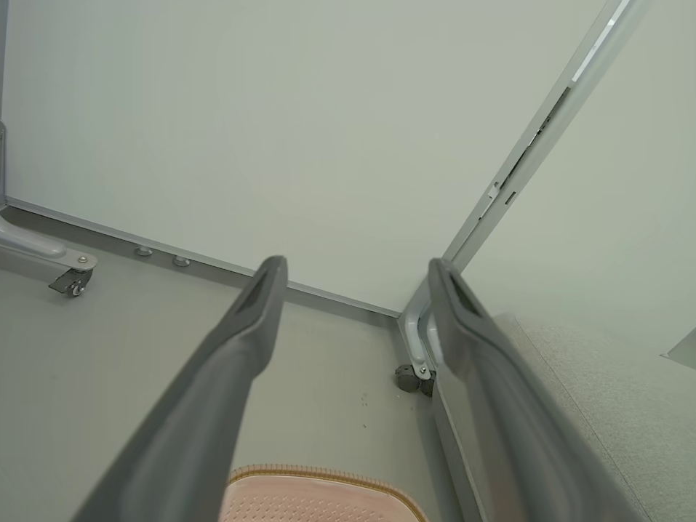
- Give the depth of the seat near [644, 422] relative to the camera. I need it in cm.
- Roughly 49.0 cm.
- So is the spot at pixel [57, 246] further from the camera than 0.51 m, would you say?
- Yep.
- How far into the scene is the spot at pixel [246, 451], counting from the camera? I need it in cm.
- That's 58.9 cm.
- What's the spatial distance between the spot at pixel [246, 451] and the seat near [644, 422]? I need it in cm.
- 59.5 cm or so.
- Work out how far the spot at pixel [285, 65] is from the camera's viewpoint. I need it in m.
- Maybe 0.625 m.
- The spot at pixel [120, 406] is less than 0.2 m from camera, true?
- Nope.
